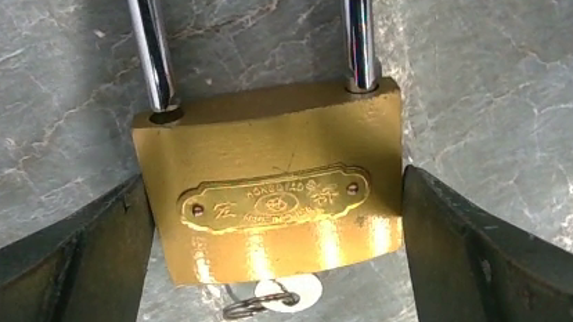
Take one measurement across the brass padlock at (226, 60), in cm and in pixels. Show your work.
True span ≈ 5.6 cm
Edge pixels: (144, 73), (372, 38)
Span in the image = √((372 - 144)² + (73 - 38)²) = 231 px
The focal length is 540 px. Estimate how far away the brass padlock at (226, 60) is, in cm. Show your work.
Distance from the camera = focal length × true span / span in the image = 540 × 5.6 / 231 = 13.1 cm
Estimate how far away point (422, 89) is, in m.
0.147
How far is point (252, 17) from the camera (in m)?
0.134
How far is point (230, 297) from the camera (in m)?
0.173
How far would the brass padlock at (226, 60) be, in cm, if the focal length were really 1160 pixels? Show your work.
Distance from the camera = focal length × true span / span in the image = 1160 × 5.6 / 231 = 28.1 cm
